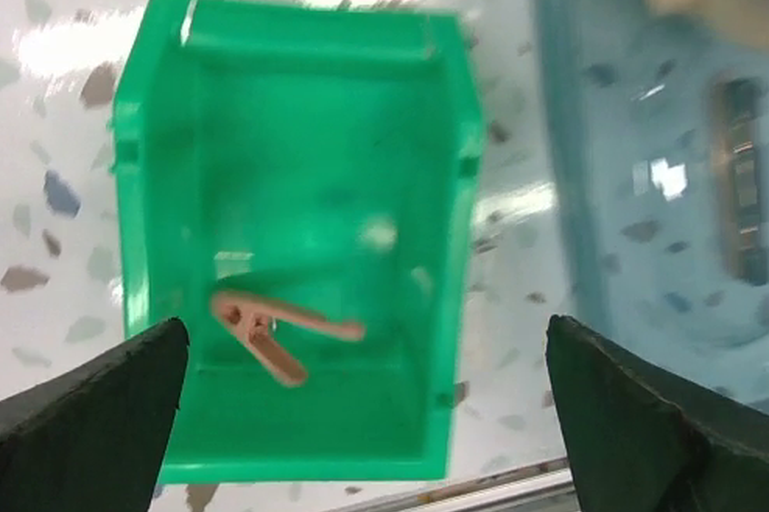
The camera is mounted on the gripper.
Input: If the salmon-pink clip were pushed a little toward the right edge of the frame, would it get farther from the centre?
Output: No
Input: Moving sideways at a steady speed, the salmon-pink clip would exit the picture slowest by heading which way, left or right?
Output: Right
